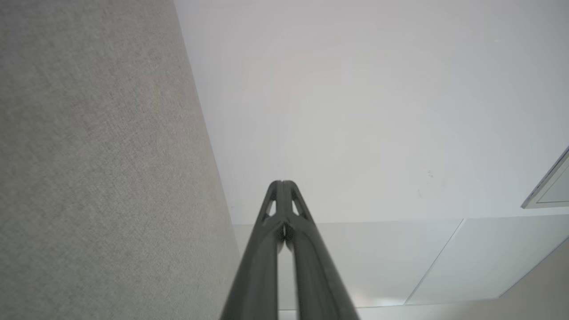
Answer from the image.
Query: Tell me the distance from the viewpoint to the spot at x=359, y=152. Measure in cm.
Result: 65.2 cm
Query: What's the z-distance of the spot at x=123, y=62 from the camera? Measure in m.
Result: 0.194 m
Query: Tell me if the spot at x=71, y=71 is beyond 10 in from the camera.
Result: No
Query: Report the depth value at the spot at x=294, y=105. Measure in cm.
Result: 58.4 cm
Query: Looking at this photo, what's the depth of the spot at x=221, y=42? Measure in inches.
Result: 19.9 in
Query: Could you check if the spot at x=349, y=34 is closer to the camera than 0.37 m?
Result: No
